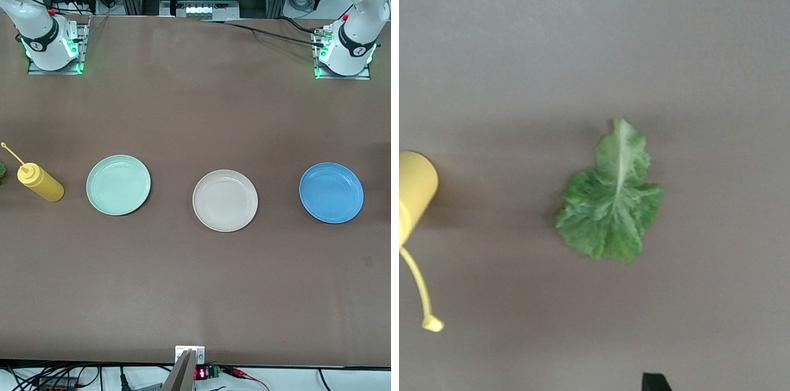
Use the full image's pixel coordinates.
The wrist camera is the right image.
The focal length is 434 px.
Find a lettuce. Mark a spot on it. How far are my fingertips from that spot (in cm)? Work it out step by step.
Where the fingertips would meet: pixel (518, 384), depth ≈ 16.4 cm
Lettuce: pixel (610, 200), depth ≈ 49.7 cm
Forward = object depth - fingertip depth = 49.7 - 16.4 = 33.3 cm
Right of the fingertips ≈ 8.4 cm
Down from the fingertips ≈ -9.0 cm
Total distance = sqrt(forward^2 + right^2 + down^2) = sqrt(33.3^2 + 8.4^2 + (-9.0)^2) = 35.5 cm
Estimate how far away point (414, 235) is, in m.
0.525
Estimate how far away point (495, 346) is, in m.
0.590
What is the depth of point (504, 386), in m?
0.616
